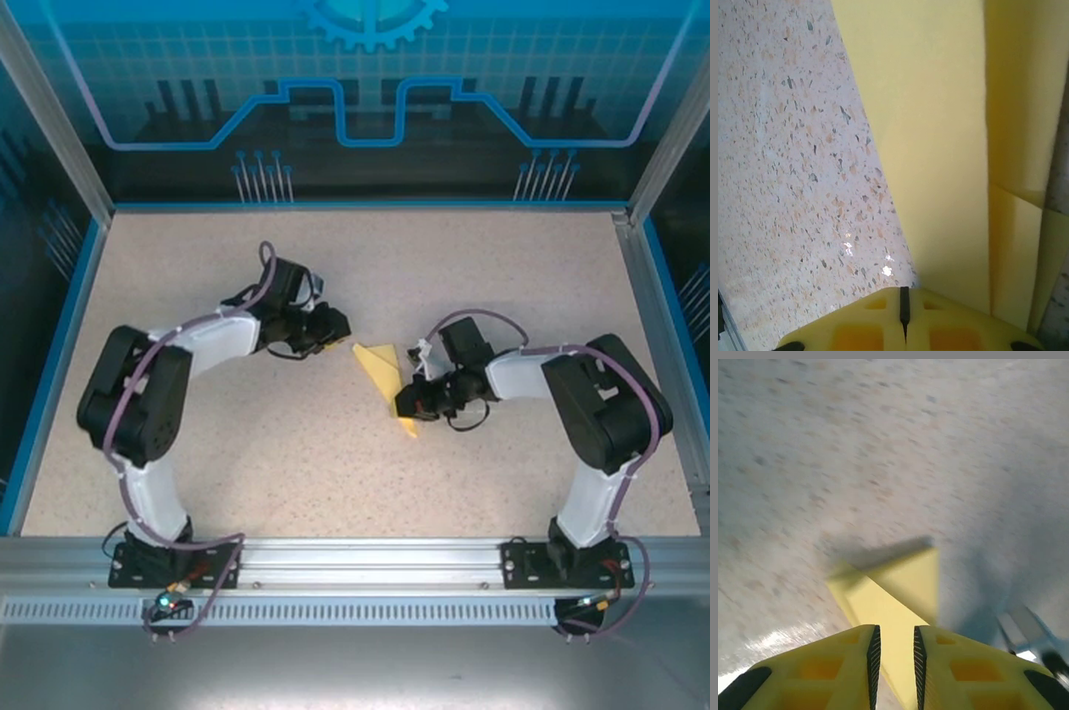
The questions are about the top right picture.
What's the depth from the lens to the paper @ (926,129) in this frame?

The depth is 7.7 centimeters.

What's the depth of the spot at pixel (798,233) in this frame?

The depth is 15.4 centimeters.

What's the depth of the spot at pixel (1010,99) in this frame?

The depth is 6.1 centimeters.

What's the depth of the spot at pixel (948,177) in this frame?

The depth is 7.5 centimeters.

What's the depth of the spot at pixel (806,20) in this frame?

The depth is 11.4 centimeters.

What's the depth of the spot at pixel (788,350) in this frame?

The depth is 6.0 centimeters.

